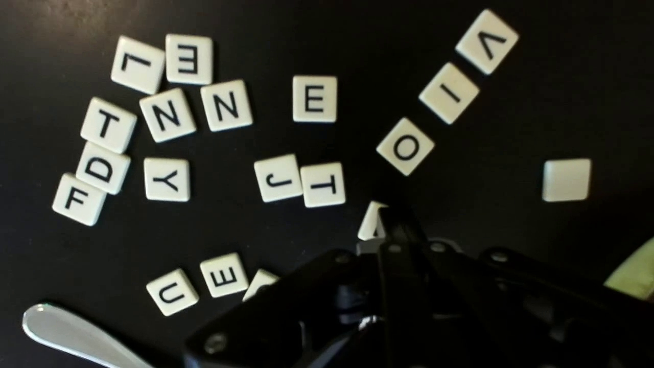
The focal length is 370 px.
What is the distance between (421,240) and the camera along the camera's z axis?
5.38 inches

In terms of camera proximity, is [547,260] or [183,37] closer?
[183,37]

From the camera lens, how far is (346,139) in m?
0.17

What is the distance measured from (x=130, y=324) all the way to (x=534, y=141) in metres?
0.21

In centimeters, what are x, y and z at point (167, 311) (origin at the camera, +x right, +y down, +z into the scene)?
(-8.0, 6.1, 18.4)

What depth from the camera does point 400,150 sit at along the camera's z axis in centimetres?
16.5

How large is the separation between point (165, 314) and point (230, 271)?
0.133 feet

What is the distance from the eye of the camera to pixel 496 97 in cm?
16.1

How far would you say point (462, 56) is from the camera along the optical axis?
157mm

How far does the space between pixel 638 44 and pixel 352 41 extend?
0.12 metres

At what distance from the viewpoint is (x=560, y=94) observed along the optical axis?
0.527 ft

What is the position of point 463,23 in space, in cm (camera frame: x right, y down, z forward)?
(5.5, -6.7, 15.4)

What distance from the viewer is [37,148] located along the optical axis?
0.17 metres

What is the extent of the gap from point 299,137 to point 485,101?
82 mm

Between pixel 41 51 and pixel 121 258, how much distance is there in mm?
95

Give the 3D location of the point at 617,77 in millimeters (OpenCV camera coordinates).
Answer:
(122, -46, 159)

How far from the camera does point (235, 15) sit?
0.498 ft

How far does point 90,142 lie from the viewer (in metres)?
0.16

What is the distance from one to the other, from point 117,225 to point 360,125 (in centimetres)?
12.1

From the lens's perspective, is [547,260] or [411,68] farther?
[547,260]

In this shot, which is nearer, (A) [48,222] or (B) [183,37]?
(B) [183,37]
